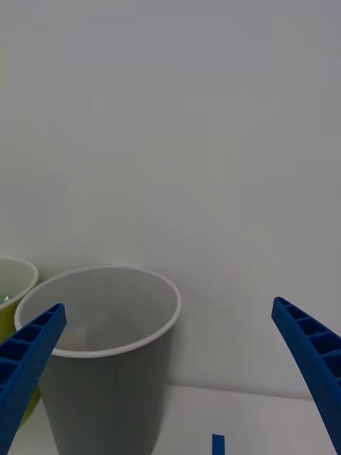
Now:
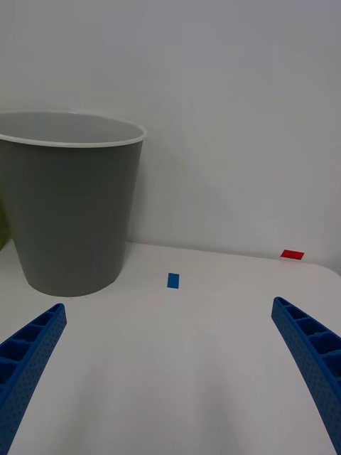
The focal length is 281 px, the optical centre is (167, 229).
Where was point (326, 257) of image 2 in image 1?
out of view
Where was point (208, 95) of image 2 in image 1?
[241, 247]
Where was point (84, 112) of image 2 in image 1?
[120, 266]
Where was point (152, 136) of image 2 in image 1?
[187, 285]
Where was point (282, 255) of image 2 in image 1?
out of view
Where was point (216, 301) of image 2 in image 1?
out of view
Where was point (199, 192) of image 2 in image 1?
[239, 334]
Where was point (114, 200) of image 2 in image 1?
[150, 380]
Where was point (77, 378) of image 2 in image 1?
out of view
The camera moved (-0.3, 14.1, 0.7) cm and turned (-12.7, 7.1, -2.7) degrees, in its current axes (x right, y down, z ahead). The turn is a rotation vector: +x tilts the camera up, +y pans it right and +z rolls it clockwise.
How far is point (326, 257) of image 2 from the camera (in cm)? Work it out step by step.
In image 1: out of view, so can't triangulate
Depth by eye ≈ 57.5 cm
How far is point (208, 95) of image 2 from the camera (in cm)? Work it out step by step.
In image 1: (241, 247)
Lens distortion: small
Corrected for the turn = (241, 247) rotated by (12.7, -7.1, 2.7) degrees = (206, 187)
Disparity in y = 187 - 95 = 92 px
Pixels from centre = 187 - 229 = -42 px
Depth = (focal length * move down - pixels from centre * move ahead) / disparity = (281 * 14.1 - (-42) * 0.7) / 92 = (3962.1 - (-29.4)) / 92 = 3991.5 / 92 = 43.4 cm
